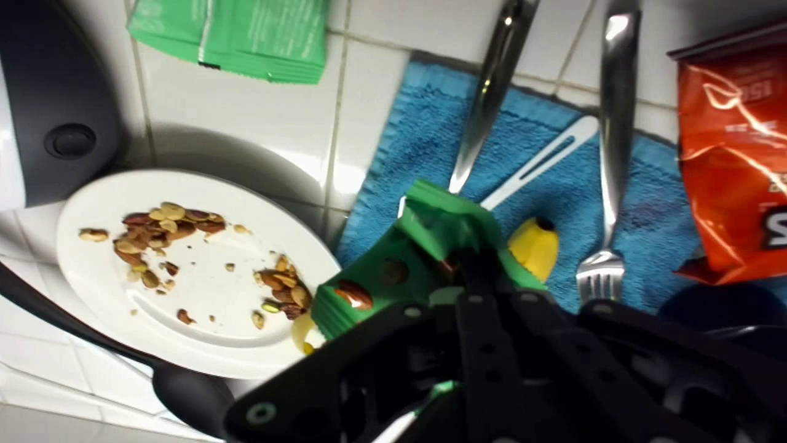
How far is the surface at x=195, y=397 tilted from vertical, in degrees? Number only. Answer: 72
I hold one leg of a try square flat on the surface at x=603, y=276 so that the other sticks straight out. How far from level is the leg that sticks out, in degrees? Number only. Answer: 87
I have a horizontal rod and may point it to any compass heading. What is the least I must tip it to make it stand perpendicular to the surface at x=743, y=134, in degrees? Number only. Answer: 65
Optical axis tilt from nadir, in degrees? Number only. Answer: 39
